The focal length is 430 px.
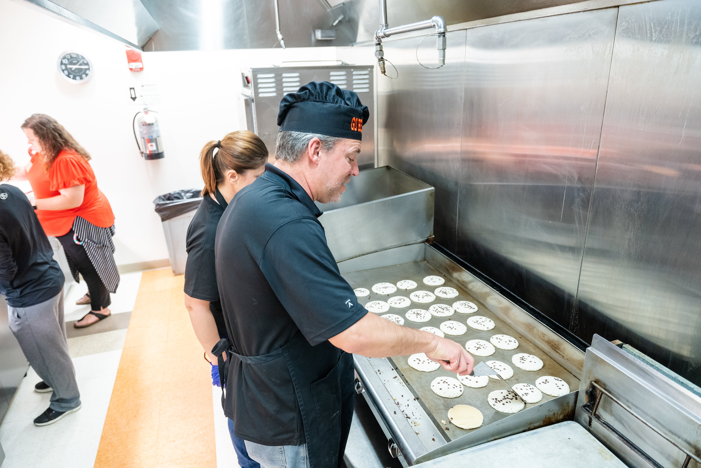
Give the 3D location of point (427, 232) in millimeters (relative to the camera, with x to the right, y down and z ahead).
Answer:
(461, -7, 2594)

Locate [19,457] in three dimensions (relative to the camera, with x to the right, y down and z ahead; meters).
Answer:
(-1.82, 1.23, 2.39)

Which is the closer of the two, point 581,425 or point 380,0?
point 581,425

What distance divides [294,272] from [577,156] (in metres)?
1.30

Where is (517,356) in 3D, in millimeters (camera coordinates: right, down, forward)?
(673, 495, 1754)

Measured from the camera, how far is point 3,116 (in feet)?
12.9

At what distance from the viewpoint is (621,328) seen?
1633 millimetres

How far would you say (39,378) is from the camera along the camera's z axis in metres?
3.05

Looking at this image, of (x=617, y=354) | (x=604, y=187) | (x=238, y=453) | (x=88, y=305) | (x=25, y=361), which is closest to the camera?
(x=617, y=354)

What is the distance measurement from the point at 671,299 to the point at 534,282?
2.14 feet

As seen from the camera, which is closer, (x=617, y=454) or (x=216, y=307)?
(x=617, y=454)

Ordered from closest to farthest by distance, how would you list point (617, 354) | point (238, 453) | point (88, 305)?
point (617, 354) → point (238, 453) → point (88, 305)

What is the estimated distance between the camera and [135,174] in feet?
14.7

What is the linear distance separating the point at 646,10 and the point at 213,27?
3.92m

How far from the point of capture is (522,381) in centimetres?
164

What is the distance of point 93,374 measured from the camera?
10.1 ft

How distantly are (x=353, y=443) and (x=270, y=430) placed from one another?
0.71 meters

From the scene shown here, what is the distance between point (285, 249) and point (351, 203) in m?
2.17

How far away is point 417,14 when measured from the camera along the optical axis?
2656mm

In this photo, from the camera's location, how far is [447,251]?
280cm

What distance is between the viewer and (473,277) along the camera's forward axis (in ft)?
7.20

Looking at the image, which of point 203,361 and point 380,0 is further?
point 203,361

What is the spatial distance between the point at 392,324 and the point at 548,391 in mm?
790
